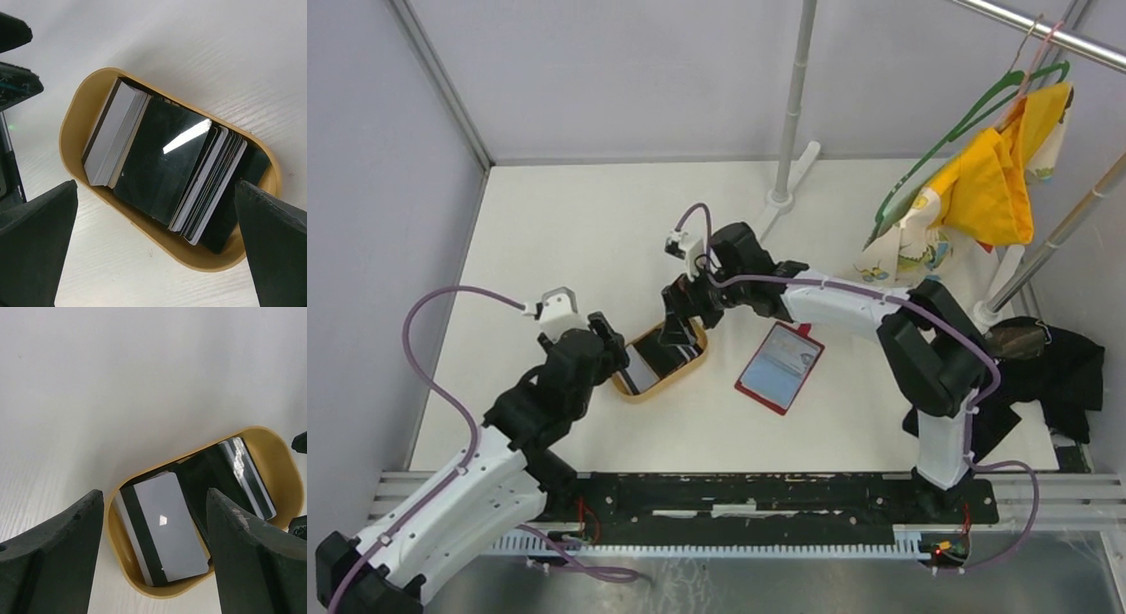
| gap fingertips the credit cards at <163, 160> (millimeters) | 59 |
